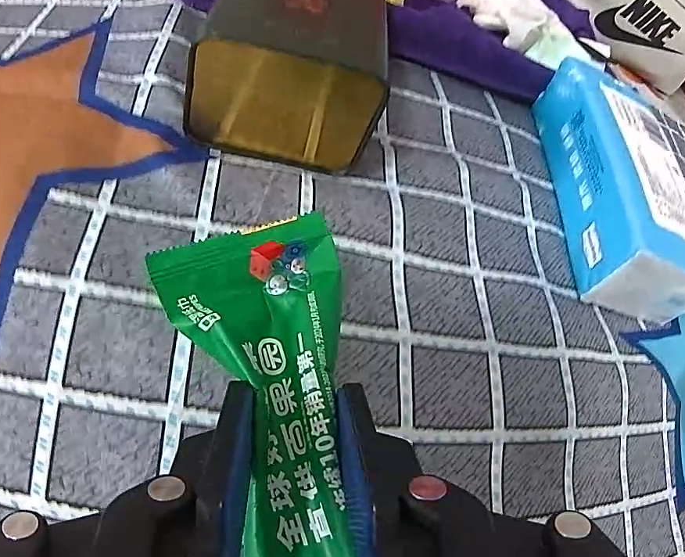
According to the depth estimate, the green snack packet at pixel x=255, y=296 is 0.128 metres from the camera.
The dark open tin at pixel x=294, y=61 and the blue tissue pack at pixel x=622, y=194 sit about 0.174 metres from each other.
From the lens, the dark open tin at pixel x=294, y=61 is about 0.168 metres away.
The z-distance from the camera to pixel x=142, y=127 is 0.199 metres.
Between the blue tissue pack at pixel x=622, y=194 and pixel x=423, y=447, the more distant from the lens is the blue tissue pack at pixel x=622, y=194.
